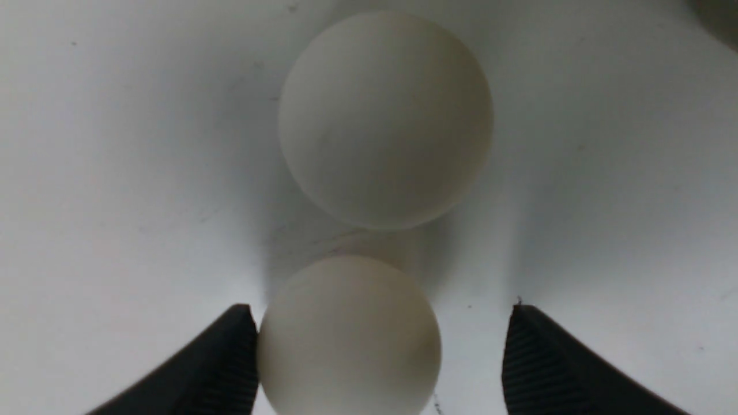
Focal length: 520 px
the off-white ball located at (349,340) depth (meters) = 0.101
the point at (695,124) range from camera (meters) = 0.118
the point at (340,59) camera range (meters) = 0.087
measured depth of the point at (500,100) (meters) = 0.117
